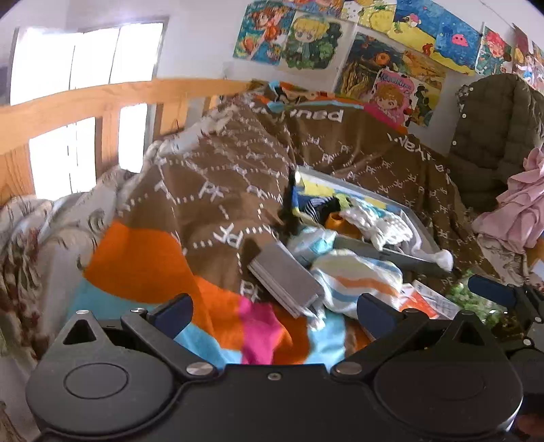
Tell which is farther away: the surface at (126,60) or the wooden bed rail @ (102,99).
My answer is the surface at (126,60).
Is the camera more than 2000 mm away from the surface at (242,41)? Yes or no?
no
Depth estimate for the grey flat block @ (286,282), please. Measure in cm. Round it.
The depth is 28 cm.
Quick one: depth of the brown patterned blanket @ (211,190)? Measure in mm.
The camera is 323 mm from the brown patterned blanket @ (211,190).
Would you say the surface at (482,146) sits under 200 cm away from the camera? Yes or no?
yes
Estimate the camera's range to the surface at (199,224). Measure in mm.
Looks like 288 mm.
